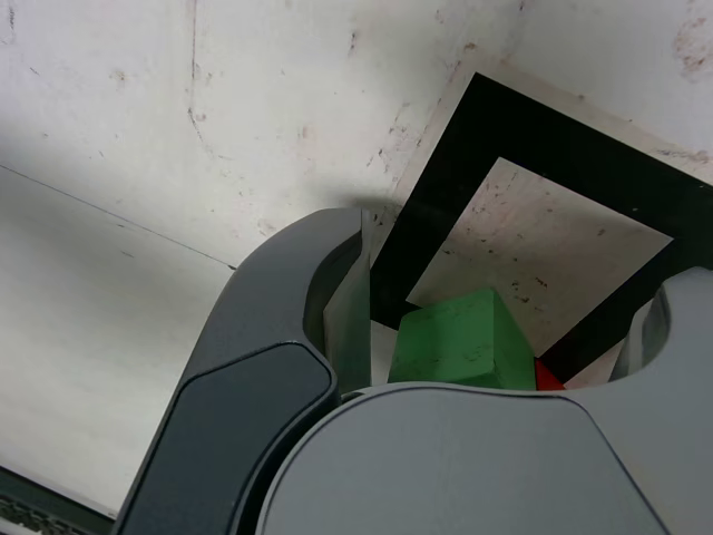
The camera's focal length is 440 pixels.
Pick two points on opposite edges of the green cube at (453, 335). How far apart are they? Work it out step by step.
True span ≈ 5.2 cm
Edges: (397, 332), (527, 341)
Apparent span = √((527 - 397)² + (341 - 332)²) = 130 px
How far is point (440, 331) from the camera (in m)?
0.160
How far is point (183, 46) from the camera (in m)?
0.130
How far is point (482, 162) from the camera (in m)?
0.133
